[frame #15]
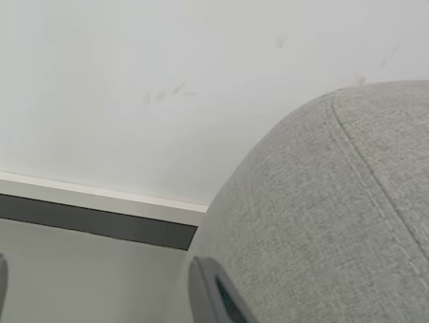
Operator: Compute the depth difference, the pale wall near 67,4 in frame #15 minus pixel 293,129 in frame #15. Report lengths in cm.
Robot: 19.8 cm
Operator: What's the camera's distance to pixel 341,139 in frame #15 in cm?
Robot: 23.0 cm
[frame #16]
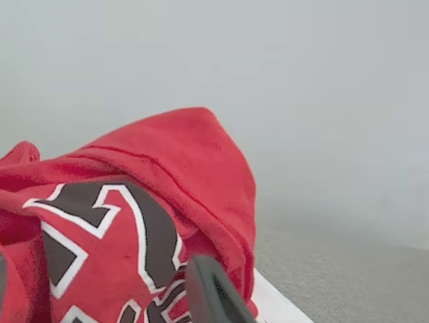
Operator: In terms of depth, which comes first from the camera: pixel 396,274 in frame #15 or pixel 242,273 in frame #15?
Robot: pixel 396,274 in frame #15
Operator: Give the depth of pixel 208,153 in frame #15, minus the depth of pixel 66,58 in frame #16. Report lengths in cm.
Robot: 8.3 cm
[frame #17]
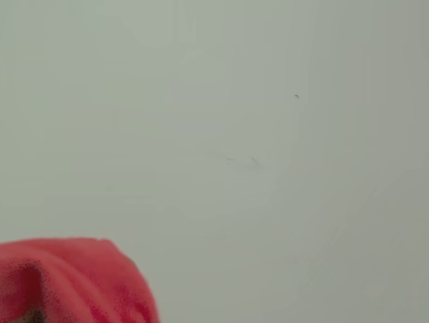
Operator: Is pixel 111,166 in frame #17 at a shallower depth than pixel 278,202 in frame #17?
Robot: yes
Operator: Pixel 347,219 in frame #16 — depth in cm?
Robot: 79.8 cm
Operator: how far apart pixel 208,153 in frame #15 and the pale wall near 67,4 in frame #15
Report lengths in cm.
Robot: 22.5 cm
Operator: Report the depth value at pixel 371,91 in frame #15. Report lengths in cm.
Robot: 26.6 cm
